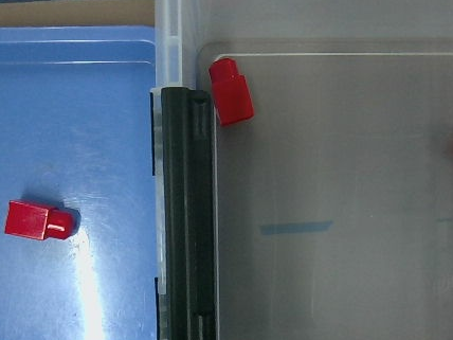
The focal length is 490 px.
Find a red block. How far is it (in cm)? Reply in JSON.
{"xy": [37, 221], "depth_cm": 45.1}
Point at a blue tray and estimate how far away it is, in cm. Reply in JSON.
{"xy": [6, 113], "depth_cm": 47.0}
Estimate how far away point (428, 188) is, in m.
0.493
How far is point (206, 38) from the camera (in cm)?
47.4
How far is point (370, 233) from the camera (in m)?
0.494
